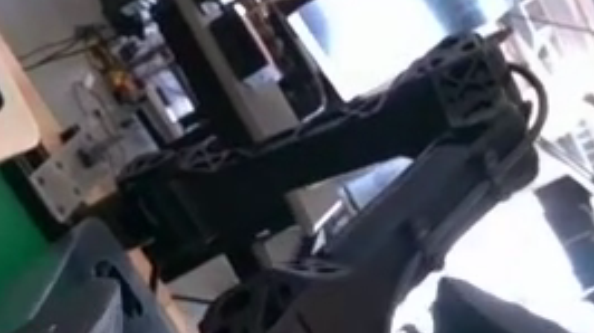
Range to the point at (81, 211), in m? approximately 0.643 m
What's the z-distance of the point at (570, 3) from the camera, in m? approximately 4.559 m
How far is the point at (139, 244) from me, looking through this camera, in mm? approximately 649 mm
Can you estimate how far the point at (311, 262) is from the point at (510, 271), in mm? approximately 4700 mm
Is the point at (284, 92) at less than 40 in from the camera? no
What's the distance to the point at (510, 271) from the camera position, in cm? approximately 482.1 cm
